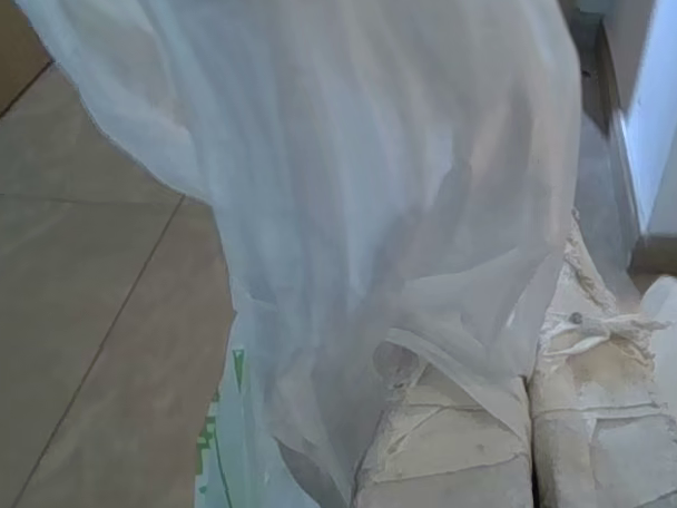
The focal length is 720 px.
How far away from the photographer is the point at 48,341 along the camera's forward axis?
980mm

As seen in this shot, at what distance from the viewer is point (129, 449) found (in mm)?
855

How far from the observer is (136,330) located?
0.984 metres

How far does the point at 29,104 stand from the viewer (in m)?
1.400

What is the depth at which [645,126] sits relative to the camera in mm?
989

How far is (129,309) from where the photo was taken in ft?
3.320

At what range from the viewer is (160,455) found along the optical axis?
84.4 cm

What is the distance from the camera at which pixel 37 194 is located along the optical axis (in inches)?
47.43

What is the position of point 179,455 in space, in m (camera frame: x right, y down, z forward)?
(-0.176, 0.226, 0.844)

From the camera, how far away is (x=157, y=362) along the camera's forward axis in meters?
0.941

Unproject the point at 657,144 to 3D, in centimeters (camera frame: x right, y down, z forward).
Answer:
(42.2, -14.6, 90.9)
